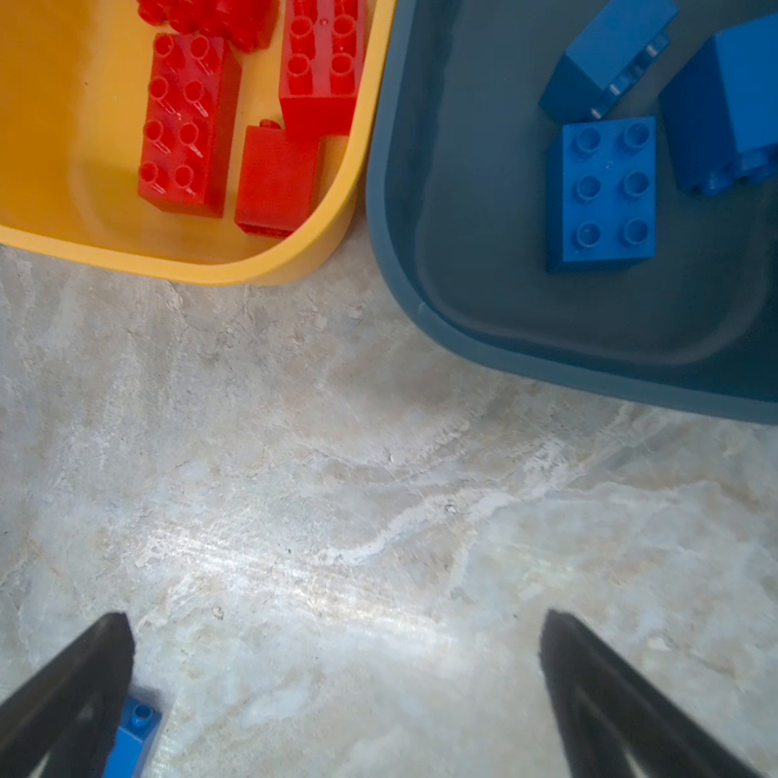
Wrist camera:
Q: From the camera's viewpoint, on which side of the blue brick at (600, 155) is the blue lego at (752, 101) not located: right or left?
A: left
Q: Were the blue lego at (752, 101) and the blue brick at (600, 155) swapped, would the camera then see the blue brick at (600, 155) to the right or left of the blue lego at (752, 101)?
A: right
